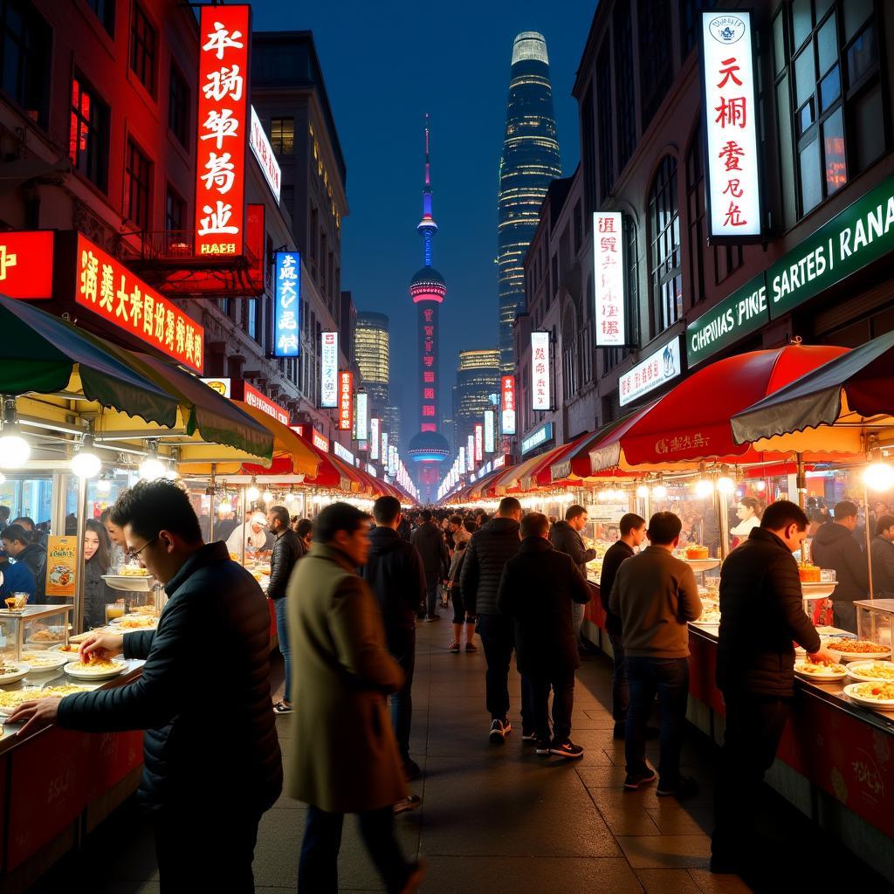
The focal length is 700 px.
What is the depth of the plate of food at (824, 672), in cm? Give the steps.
Edges: (794, 669), (847, 675)
Real span ≈ 39.7 cm
Apparent span = √((847 - 794)² + (675 - 669)²) = 53 px
Distance = focal length × real span / apparent span = 700 × 39.7 / 53 = 524.3 cm
